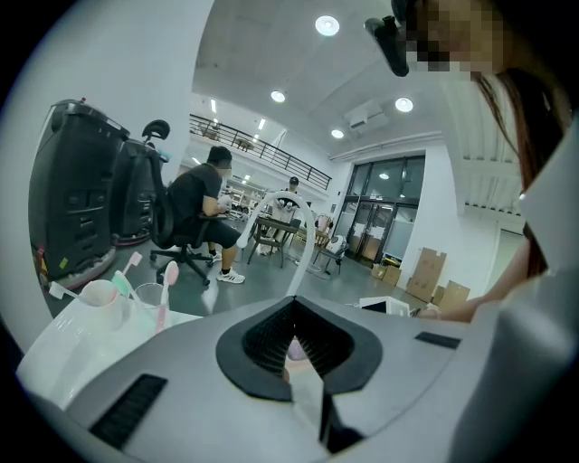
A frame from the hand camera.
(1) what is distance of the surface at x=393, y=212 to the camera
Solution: 4.08 meters
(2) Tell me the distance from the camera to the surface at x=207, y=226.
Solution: 0.93 meters
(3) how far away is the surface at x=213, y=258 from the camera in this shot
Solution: 1.38 meters
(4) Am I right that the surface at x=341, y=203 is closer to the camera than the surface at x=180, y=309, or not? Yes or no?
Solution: no
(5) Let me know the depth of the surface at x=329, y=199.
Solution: 6.60 meters
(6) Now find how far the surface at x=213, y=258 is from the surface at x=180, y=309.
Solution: 0.73 meters
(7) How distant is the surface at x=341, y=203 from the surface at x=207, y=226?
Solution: 6.08 meters
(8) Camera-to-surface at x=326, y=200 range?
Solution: 6.81 meters
